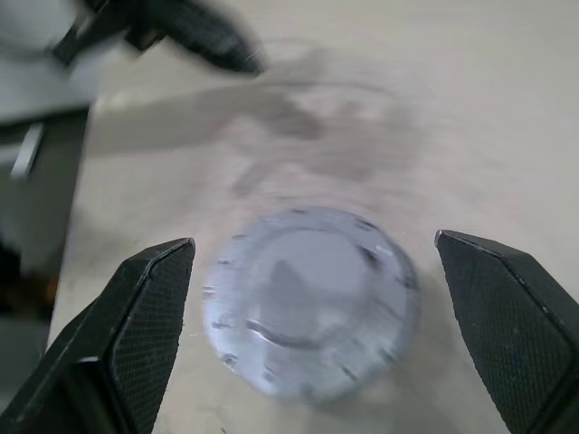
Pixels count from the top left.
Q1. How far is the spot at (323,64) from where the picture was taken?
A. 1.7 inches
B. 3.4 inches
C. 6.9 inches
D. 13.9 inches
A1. D

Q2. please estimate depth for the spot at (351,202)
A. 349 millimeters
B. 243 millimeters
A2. B

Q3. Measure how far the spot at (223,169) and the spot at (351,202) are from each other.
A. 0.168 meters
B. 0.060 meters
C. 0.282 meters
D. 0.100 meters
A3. D

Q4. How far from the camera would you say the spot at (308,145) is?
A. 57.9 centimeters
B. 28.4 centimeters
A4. B

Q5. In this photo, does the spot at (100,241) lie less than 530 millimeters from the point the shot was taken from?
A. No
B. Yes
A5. B

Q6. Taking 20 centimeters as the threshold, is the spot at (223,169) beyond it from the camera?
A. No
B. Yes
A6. B

